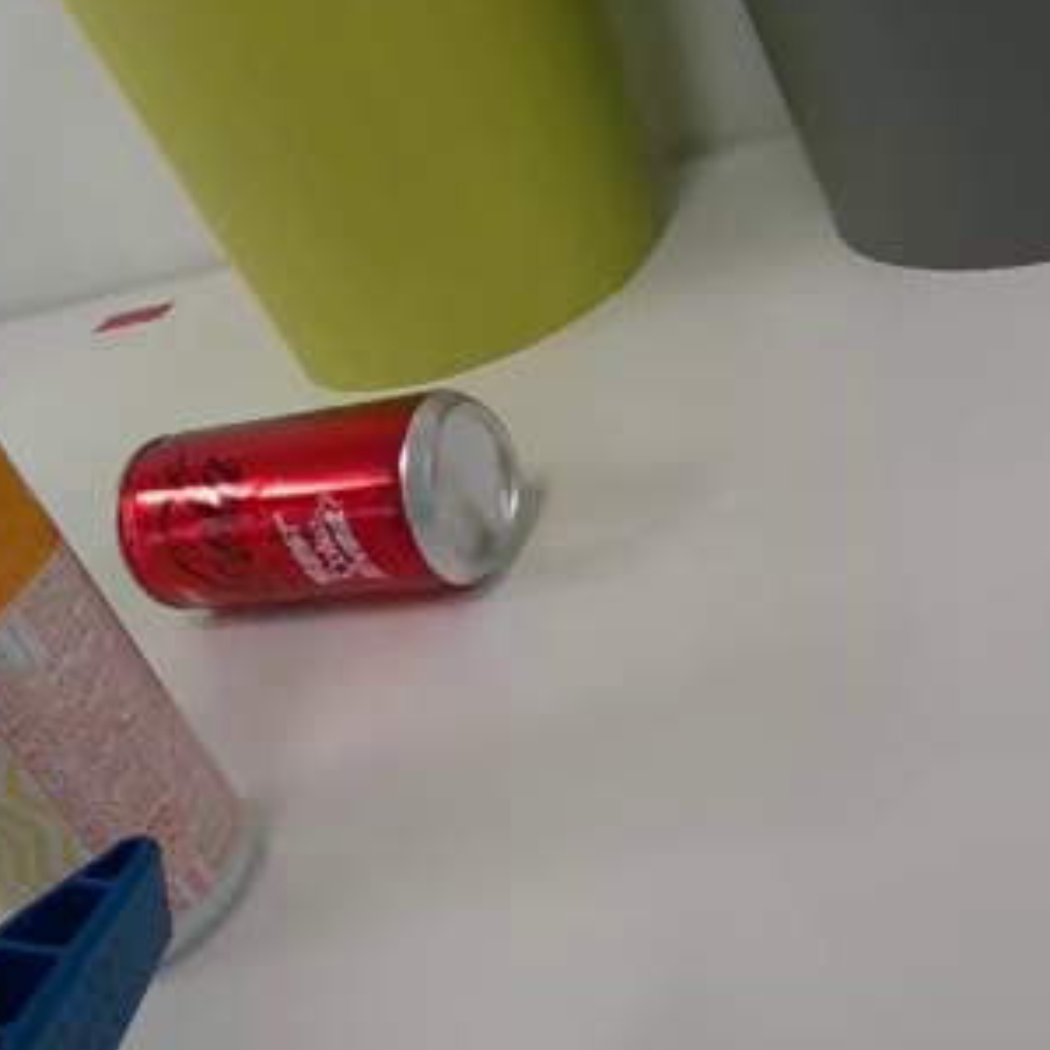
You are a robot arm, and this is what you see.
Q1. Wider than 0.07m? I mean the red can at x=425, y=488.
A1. No.

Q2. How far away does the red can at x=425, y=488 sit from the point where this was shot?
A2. 34.4cm.

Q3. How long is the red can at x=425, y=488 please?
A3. 10.9cm.

